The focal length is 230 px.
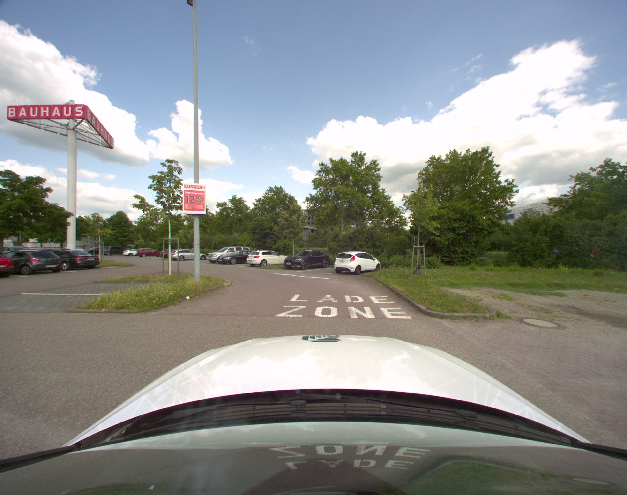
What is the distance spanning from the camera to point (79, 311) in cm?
560

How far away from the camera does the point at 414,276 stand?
34.5 feet

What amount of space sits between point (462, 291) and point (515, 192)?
2529cm

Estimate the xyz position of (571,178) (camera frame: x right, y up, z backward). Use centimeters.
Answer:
(3589, 949, -3318)

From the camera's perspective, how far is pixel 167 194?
1141 centimetres

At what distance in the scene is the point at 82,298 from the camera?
7369 millimetres

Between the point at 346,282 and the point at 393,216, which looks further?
the point at 393,216

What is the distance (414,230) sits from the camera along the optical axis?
21.4 meters

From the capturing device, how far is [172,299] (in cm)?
651

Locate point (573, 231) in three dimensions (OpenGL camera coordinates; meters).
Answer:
(16.40, 0.95, -15.03)

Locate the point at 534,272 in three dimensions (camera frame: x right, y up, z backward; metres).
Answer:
(11.58, -1.41, -12.55)

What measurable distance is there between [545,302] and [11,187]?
30.9 meters

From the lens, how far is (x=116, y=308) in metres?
5.79

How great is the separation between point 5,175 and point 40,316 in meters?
19.6

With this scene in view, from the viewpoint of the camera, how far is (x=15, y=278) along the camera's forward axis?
1264 cm

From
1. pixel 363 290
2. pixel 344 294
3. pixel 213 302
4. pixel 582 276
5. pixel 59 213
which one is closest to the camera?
pixel 213 302

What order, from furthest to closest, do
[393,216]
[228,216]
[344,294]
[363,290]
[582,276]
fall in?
[228,216] > [393,216] > [582,276] > [363,290] > [344,294]

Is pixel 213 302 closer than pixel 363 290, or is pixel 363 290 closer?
pixel 213 302

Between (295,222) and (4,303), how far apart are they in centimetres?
1612

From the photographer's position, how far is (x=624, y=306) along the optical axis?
614cm

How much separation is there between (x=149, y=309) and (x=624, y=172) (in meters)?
33.2

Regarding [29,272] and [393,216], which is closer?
[29,272]

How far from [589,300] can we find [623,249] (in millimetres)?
12492
